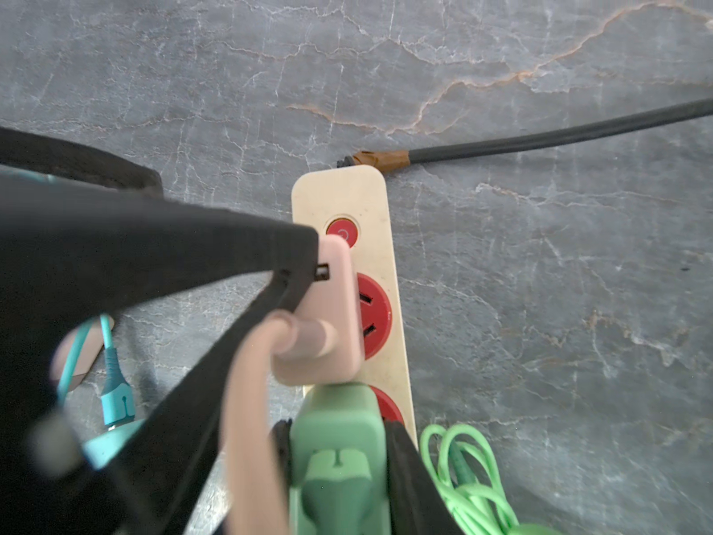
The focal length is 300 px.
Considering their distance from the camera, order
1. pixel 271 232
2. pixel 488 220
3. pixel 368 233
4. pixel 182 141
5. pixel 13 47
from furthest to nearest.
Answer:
pixel 13 47, pixel 182 141, pixel 488 220, pixel 368 233, pixel 271 232

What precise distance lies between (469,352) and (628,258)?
0.288 feet

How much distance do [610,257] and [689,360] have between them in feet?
0.17

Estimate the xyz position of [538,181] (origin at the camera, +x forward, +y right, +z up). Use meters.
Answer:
(0.164, 0.095, 0.043)

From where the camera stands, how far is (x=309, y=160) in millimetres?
179

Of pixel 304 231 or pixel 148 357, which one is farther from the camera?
pixel 148 357

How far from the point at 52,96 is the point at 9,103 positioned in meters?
0.04

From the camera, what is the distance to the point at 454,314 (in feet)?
0.52

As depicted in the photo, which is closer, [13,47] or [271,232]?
[271,232]

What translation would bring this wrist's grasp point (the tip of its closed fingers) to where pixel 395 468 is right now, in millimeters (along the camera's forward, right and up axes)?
(-20, 15, 4)

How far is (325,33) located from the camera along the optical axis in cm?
19.3

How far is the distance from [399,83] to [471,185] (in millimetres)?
73

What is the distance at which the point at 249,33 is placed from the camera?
199 millimetres

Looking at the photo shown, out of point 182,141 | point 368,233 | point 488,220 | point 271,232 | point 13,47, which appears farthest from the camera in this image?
point 13,47

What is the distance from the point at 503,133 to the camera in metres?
0.17

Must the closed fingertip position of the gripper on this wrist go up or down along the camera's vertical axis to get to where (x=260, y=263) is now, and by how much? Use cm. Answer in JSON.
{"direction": "up", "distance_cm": 5.1}

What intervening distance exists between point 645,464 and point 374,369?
0.413 feet

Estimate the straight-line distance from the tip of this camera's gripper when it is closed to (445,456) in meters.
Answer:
0.07

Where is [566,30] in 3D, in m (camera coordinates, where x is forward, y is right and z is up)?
(0.177, 0.119, 0.125)

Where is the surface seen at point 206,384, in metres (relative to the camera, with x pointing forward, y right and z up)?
(0.059, -0.030, -0.022)

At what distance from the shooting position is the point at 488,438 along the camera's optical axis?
0.15 meters

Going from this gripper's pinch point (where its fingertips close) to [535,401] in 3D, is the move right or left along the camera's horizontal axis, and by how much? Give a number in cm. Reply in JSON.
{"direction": "right", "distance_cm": 8.9}

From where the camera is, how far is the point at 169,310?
0.17 m

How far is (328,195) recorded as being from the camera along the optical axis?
0.14m

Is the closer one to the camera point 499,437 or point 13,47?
point 499,437

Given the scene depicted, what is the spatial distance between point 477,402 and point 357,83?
180 millimetres

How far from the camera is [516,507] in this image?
0.461ft
